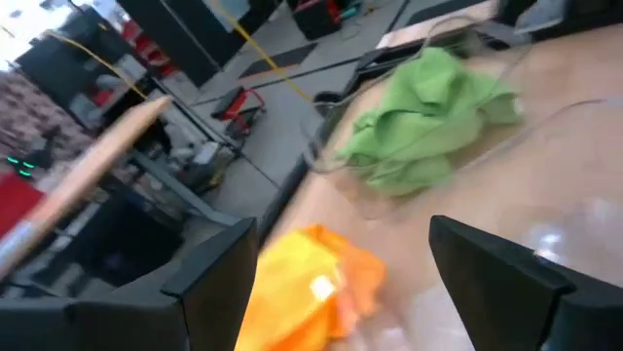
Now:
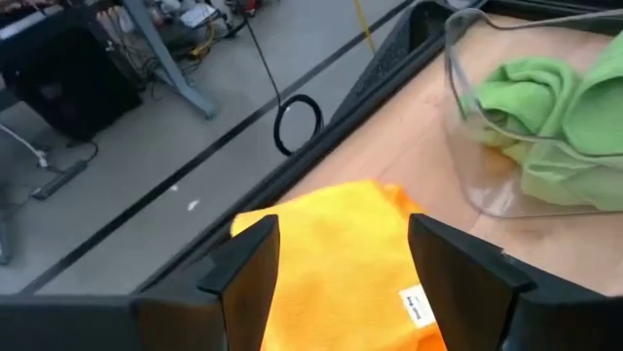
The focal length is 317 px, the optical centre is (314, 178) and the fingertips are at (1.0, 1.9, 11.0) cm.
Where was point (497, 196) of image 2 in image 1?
[375, 205]
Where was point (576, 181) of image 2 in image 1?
[408, 176]
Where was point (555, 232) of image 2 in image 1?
[411, 212]
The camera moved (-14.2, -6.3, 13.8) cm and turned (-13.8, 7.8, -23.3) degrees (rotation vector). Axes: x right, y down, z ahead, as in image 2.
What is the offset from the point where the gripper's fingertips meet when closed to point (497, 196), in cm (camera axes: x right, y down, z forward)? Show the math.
In image 1: (375, 205)
Lens distortion: small
Corrected for the turn = (375, 205) rotated by (13.8, -7.8, 23.3) degrees = (332, 143)
Parallax in x = 332 - 497 = -165 px
Pixels from centre = 332 - 314 = 18 px
Depth = (focal length × move right - pixels from centre × move ahead) / parallax = (317 × (-14.2) - 18 × 13.8) / (-165) = (-4501.4 - 248.4) / (-165) = -4749.8 / (-165) = 28.8 cm
Right of the camera ≈ 16.9 cm
Down from the camera ≈ 1.6 cm
From the fingertips = (right, down, depth) - fingertips = (16.9, 1.6, 28.8) - (1.0, 1.9, 11.0) = (15.9, -0.3, 17.8) cm
Between the fingers? no
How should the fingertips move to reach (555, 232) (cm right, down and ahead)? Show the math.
In image 1: (411, 212)
Lens distortion: small
Corrected for the turn = (411, 212) rotated by (13.8, -7.8, 23.3) degrees = (360, 163)
Parallax in x = 360 - 555 = -195 px
Pixels from centre = 360 - 314 = 46 px
Depth = (focal length × move right - pixels from centre × move ahead) / parallax = (317 × (-14.2) - 46 × 13.8) / (-195) = (-4501.4 - 634.8) / (-195) = -5136.2 / (-195) = 26.3 cm
Right of the camera ≈ 20.3 cm
Down from the camera ≈ 4.5 cm
From the fingertips = (right, down, depth) - fingertips = (20.3, 4.5, 26.3) - (1.0, 1.9, 11.0) = (19.3, 2.6, 15.3) cm
Between the fingers? no
